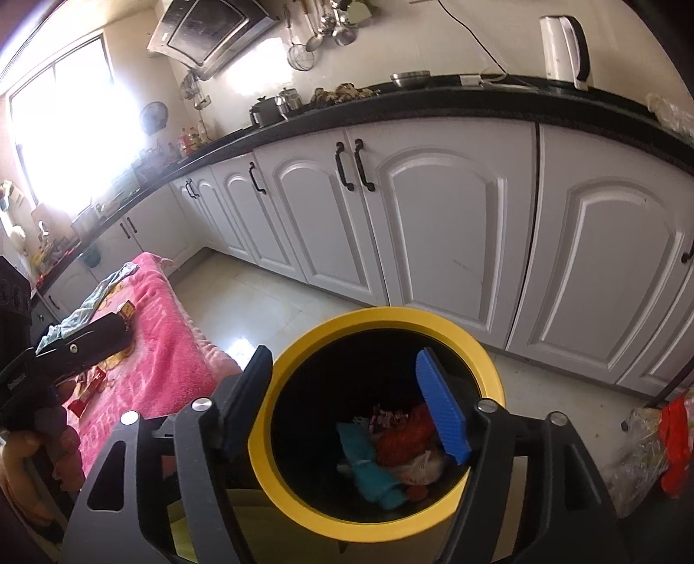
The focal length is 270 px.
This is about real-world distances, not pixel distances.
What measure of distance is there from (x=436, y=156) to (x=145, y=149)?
2387 millimetres

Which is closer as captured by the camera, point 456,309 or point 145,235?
point 456,309

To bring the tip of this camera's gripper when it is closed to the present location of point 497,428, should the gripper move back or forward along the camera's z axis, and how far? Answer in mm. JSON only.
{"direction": "back", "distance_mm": 65}

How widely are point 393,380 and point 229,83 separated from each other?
76.66 inches

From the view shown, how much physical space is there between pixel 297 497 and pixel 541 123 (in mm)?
577

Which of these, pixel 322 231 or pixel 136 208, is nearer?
pixel 322 231

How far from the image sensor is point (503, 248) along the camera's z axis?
47.0 centimetres

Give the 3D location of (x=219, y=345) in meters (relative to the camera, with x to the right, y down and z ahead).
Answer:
(-0.587, 0.281, 1.134)

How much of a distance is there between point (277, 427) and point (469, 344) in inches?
9.44

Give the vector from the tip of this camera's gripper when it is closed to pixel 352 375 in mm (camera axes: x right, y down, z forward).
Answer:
(11, 99, 257)

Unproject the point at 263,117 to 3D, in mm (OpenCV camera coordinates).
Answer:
(-430, -901, 1166)

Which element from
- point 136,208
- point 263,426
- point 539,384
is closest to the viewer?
point 263,426

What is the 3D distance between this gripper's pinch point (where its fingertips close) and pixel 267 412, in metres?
0.205

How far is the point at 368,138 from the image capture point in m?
0.494

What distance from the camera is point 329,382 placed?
0.370 meters

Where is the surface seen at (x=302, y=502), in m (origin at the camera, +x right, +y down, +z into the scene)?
(-0.040, 0.206, 0.189)

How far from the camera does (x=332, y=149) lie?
22.60 inches

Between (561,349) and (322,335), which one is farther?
(561,349)

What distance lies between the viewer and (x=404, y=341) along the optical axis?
33.3 cm

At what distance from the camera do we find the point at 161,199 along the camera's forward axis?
4.860 feet

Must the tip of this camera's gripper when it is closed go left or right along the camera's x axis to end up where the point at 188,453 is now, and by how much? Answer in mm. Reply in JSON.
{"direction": "left", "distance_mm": 42}

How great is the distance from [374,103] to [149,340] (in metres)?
0.580

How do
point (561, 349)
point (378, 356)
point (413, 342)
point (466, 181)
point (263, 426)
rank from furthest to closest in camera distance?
point (561, 349) → point (466, 181) → point (378, 356) → point (413, 342) → point (263, 426)

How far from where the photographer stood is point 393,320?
0.324 m

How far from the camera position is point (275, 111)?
1.181 m

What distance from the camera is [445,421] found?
0.269ft

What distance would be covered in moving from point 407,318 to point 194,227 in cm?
188.4
